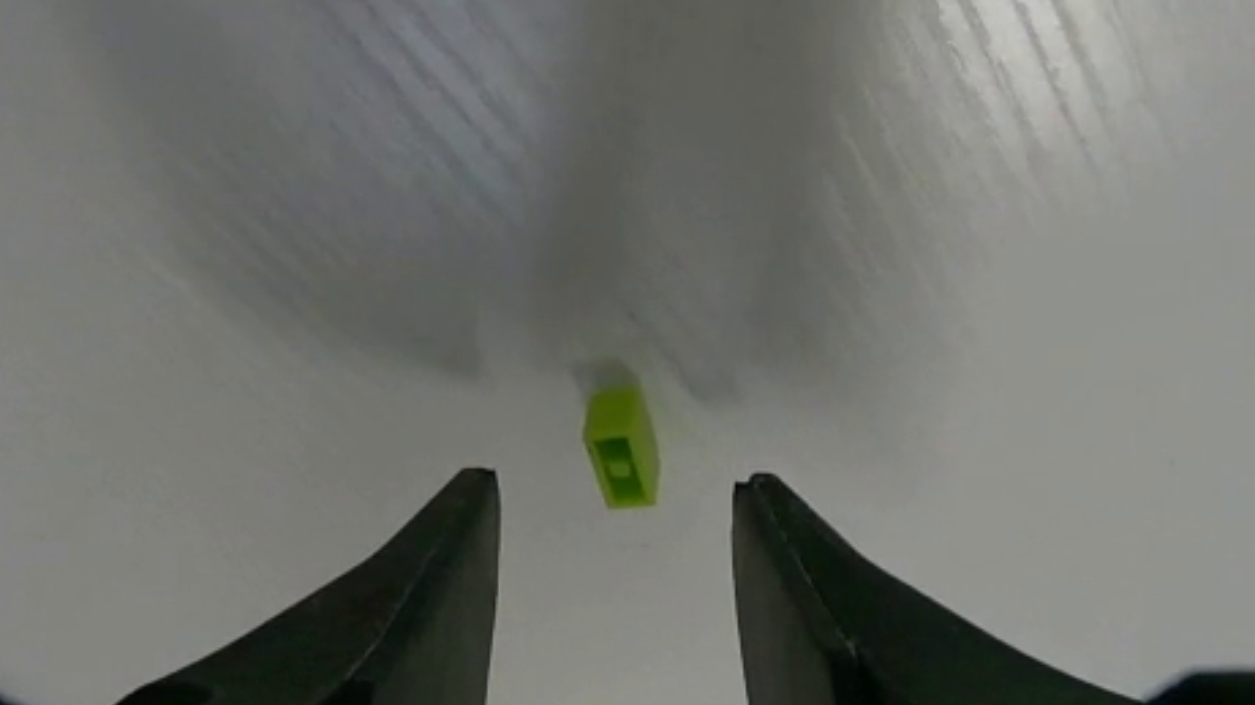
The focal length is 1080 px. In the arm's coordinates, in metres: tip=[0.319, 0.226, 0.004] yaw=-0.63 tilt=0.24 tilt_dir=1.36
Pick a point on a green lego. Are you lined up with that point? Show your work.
Green lego: at (616, 431)
Where the gripper would land: (621, 428)
Offset right in the image ≈ 0.000 m
Offset up in the image ≈ 0.000 m
Image right, in the arm's axes = (cos(yaw), sin(yaw)) = (cos(-0.63), sin(-0.63)) = (0.808, -0.589)
Image up, in the arm's axes = (-sin(yaw), cos(yaw)) = (0.589, 0.808)
Move = offset right · image right + offset up · image up = 0.000 · (0.808, -0.589) + 0.000 · (0.589, 0.808) = (0.000, 0.000) m
New position = tip + move = (0.319, 0.226) + (0.000, 0.000) = (0.319, 0.226) m
Distance to move = √(0.000² + 0.000²) = 0.000 m
Lined up (within 0.02 m)? 0.000 < 0.02, so yes
